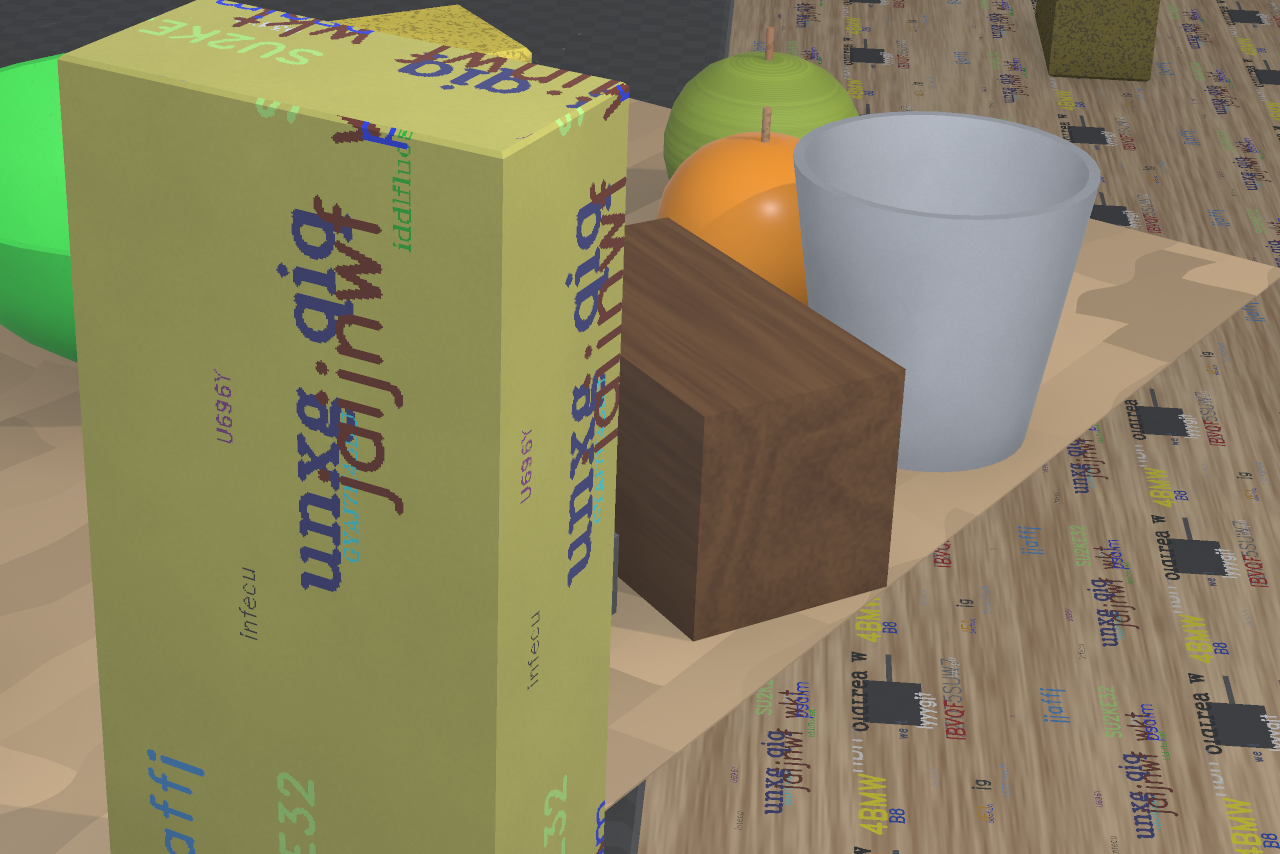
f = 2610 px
From the viewpoint of this shot, is the block seen at column 745, row 442 under 43 cm away? (yes/no) -> No.
Tell me if the cup seen at column 946, row 269 is beyond 30 cm from the camera. (yes/no) -> Yes.
Check whether the distance from the camera to point column 342, row 472 exceeds 20 cm. (yes/no) -> Yes.
Is the separation between point column 1048, row 523 and the camera under 500 cm? (yes/no) -> Yes.
